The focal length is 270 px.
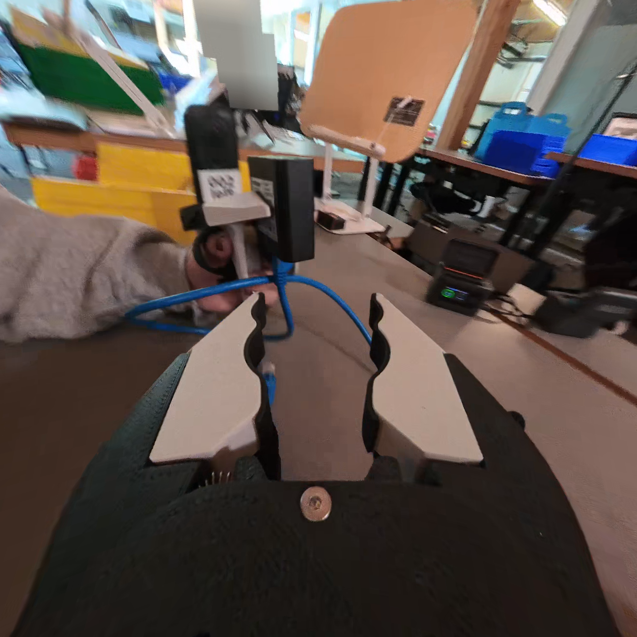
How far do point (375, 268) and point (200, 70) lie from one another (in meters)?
5.040

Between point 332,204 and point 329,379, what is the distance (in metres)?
0.589

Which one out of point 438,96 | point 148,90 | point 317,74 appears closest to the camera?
point 438,96

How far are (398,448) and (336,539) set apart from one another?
28mm

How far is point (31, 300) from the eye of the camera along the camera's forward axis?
21.9cm

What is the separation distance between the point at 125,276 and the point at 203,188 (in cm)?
10.8

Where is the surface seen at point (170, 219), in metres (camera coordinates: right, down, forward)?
(-0.185, -0.125, 0.335)

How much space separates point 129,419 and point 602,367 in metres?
0.516

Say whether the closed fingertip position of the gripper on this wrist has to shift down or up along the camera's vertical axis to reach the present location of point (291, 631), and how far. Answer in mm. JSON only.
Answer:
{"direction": "down", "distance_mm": 57}

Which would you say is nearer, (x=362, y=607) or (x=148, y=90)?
(x=362, y=607)

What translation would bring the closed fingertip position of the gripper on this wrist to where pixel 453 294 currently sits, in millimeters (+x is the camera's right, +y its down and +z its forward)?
(197, -22, 236)

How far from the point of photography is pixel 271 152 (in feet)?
2.077

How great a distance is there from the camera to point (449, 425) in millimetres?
68

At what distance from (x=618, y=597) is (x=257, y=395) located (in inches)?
10.62

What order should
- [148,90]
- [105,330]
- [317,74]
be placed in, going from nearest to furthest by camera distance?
[105,330] → [317,74] → [148,90]

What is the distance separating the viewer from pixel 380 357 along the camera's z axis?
3.99 inches

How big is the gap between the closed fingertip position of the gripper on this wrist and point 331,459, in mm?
133

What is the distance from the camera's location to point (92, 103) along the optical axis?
2.416 ft

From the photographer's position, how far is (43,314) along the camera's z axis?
0.223 metres

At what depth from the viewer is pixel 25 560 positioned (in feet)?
0.458

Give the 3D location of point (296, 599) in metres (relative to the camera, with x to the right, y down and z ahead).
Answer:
(-0.003, 0.042, 0.040)

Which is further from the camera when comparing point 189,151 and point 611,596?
point 189,151

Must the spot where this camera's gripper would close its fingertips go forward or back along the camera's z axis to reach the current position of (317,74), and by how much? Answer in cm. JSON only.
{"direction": "forward", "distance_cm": 44.8}

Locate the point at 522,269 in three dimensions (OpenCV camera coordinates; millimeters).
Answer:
(362, -87, 474)

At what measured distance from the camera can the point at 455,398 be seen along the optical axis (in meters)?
0.075

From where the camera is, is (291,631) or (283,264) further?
(283,264)

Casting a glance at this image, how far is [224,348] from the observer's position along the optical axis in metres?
0.095
